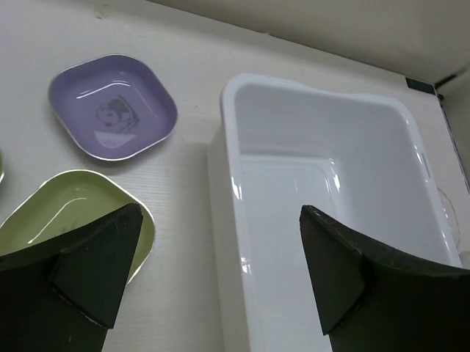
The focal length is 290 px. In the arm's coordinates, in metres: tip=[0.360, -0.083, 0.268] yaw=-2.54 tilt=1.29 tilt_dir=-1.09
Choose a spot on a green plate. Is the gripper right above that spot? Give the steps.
Green plate: at (76, 197)
Spot straight below the gripper: (149, 257)
Gap right in the image ≈ -0.093 m
Gap up in the image ≈ 0.070 m
Image right, in the arm's axes = (cos(yaw), sin(yaw)) = (cos(-2.54), sin(-2.54)) = (-0.824, -0.566)
Image up, in the arm's axes = (-sin(yaw), cos(yaw)) = (0.566, -0.824)
Move = gap right × image right + gap up × image up = -0.093 × (-0.824, -0.566) + 0.070 × (0.566, -0.824) = (0.116, -0.005) m
New position = tip + move = (0.360, -0.083) + (0.116, -0.005) = (0.476, -0.088) m
Length of the move = √(0.116² + (-0.005)²) = 0.116 m
Lined up (within 0.02 m)? 0.116 ≥ 0.02, so no
